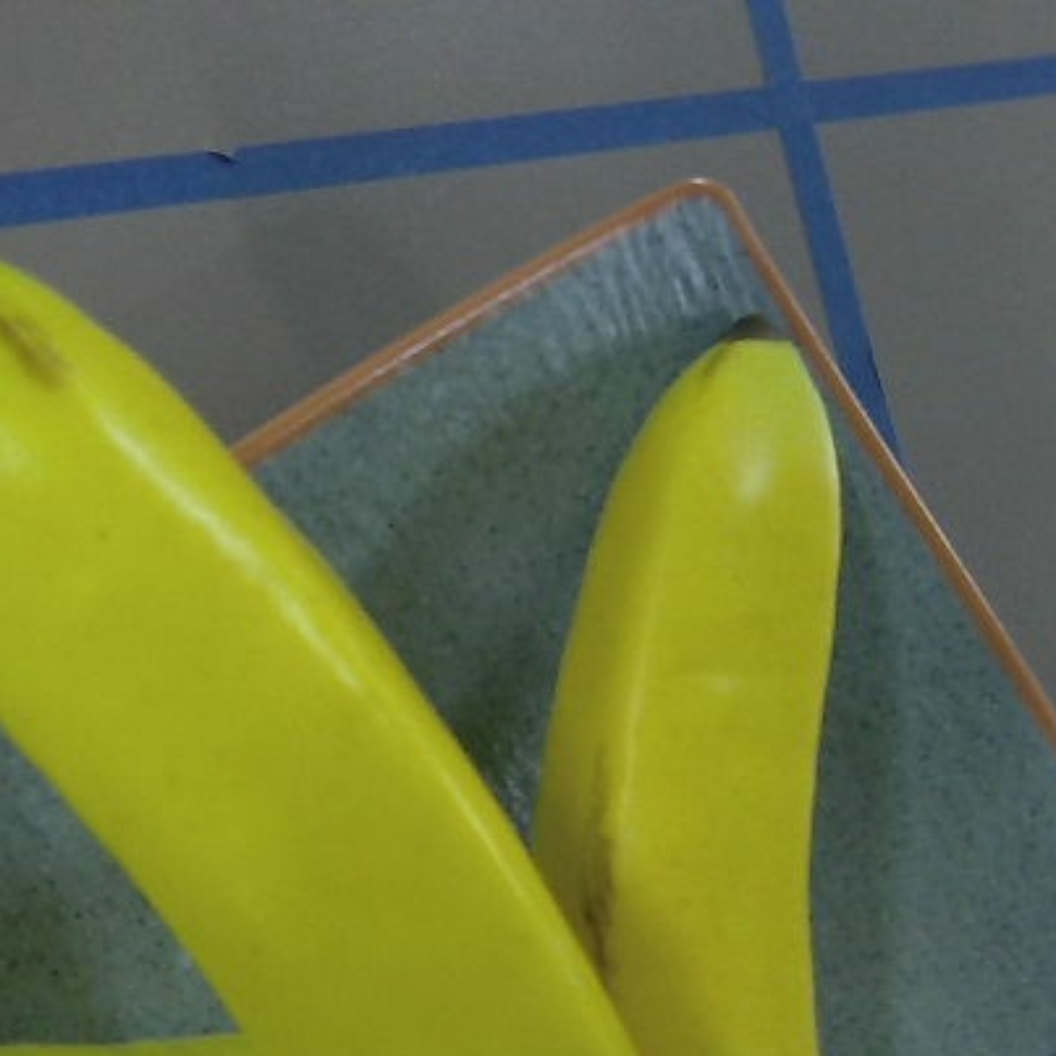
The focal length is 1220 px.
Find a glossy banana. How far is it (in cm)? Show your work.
Pixel: (161, 643)
Edge pixels: (108, 847), (387, 647)
Apparent span = √((387 - 108)² + (847 - 647)²) = 343 px
Real span ≈ 3.4 cm
Distance = focal length · real span / apparent span = 1220 · 3.4 / 343 = 12.1 cm
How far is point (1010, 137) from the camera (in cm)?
30.5
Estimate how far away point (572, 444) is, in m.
0.207
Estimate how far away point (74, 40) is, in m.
0.237
